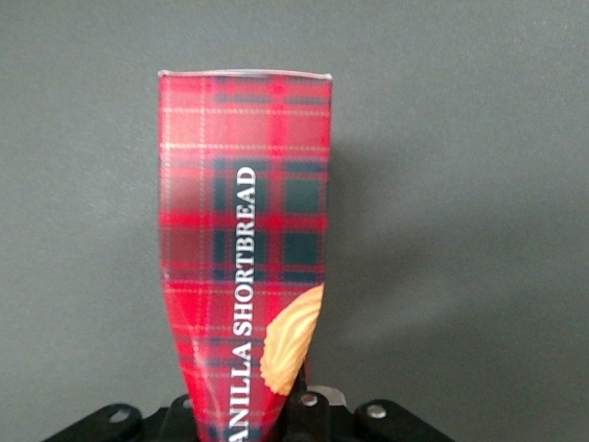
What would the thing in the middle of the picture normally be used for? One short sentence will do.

It is a package used for holding shortbread biscuits.

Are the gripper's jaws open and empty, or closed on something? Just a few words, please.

Closed on something

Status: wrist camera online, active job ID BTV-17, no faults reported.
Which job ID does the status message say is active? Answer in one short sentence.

The active job ID is BTV-17.

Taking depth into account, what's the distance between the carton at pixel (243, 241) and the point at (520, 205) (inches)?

6.2

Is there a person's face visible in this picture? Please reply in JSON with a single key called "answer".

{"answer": "no"}

